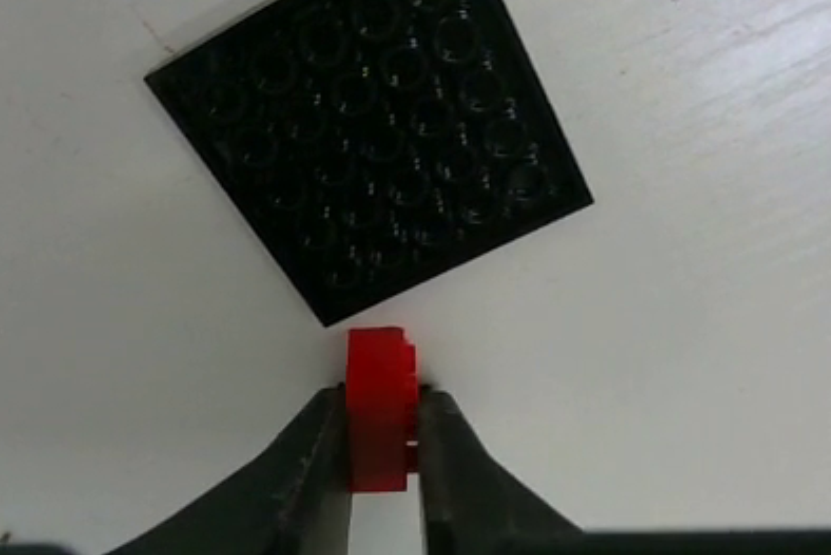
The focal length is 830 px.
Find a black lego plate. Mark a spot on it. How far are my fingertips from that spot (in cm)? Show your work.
Where the fingertips would meet: at (383, 410), depth ≈ 14.9 cm
Black lego plate: at (374, 121), depth ≈ 11.9 cm
Ahead = object depth - fingertip depth = 11.9 - 14.9 = -3.0 cm
Right of the fingertips ≈ 0.0 cm
Down from the fingertips ≈ -4.5 cm
Straight-line distance = sqrt(ahead^2 + right^2 + down^2) = sqrt((-3.0)^2 + 0.0^2 + (-4.5)^2) = 5.4 cm
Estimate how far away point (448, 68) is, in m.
0.12
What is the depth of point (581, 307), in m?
0.14
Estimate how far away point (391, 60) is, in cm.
11.5
